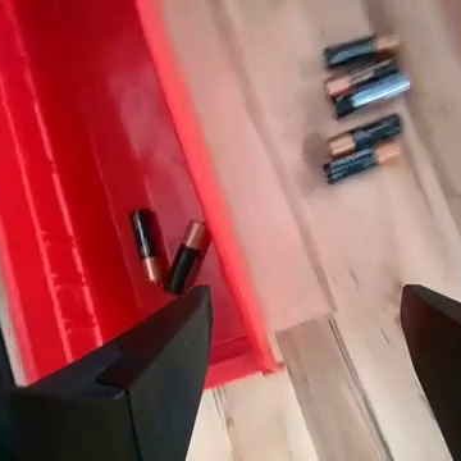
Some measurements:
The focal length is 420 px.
The red tray at x=82, y=122 lies roughly 25.6 centimetres from the fingertips.
Ignoring sideways offset, the copper-and-black battery at x=384, y=128 is ahead of the fingertips along the gripper's axis by 17.3 centimetres.
The sideways and vertical offset from the gripper's axis to the copper-and-black battery at x=384, y=128 is 5.8 centimetres right and 2.3 centimetres up.
